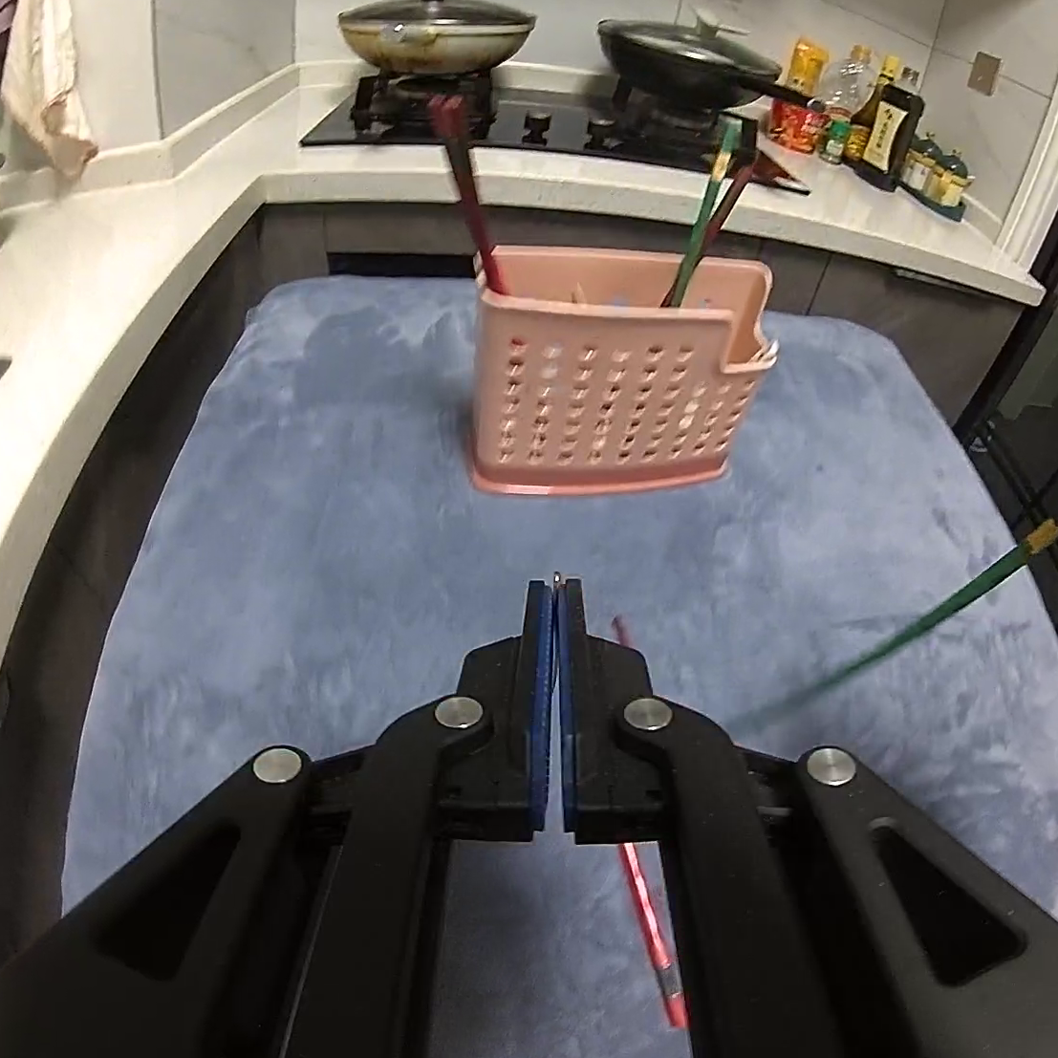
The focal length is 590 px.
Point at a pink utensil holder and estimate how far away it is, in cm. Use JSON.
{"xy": [598, 390], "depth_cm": 33.5}
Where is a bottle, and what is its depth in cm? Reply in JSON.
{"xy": [864, 118], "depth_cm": 96.9}
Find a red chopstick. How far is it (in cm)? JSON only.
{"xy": [449, 122], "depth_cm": 22.3}
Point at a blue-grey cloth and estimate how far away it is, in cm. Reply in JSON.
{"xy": [322, 567], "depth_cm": 33.0}
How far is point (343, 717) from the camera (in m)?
0.270
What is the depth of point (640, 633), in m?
0.330
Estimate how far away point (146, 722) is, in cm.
24.0
